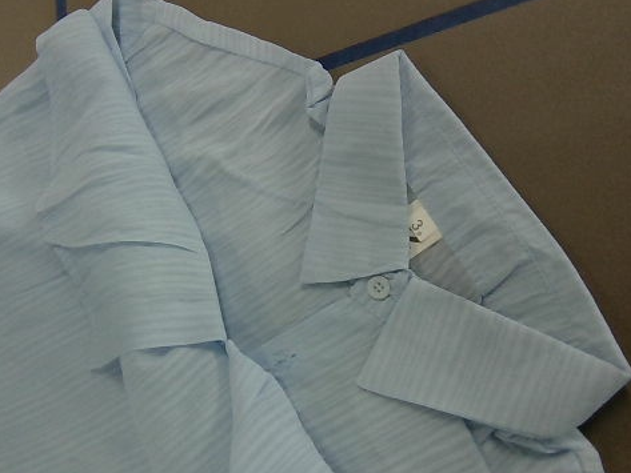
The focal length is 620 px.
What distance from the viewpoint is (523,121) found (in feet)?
1.042

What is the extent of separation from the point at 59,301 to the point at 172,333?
11.1cm

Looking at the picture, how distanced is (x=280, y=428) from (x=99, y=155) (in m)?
0.197

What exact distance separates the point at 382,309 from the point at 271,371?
7.1 centimetres

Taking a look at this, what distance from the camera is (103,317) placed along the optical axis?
349 millimetres

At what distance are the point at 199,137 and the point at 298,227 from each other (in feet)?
0.304

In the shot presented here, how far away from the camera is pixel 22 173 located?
0.425m

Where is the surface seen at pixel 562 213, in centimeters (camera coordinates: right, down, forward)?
(11.7, -1.1, 30.2)

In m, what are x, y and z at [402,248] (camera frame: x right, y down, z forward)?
(0.045, 0.006, 0.323)

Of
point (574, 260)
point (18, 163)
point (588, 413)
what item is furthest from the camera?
point (18, 163)

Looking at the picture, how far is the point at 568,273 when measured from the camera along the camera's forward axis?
0.960ft

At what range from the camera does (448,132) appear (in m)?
0.328

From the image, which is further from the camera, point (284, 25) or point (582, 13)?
point (284, 25)

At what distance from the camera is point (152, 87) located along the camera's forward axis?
1.333 feet

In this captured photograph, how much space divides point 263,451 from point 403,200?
14.5cm

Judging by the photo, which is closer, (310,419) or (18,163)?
(310,419)

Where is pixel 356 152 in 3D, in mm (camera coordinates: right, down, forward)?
(22, -46, 340)

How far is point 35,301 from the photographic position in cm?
39.4

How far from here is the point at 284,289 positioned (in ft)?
1.128

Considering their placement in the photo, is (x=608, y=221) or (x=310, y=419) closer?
(x=608, y=221)

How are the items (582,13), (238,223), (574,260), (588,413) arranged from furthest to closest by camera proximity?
(238,223), (582,13), (574,260), (588,413)

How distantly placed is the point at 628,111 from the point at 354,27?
153 mm

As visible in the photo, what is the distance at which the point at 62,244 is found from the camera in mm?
372
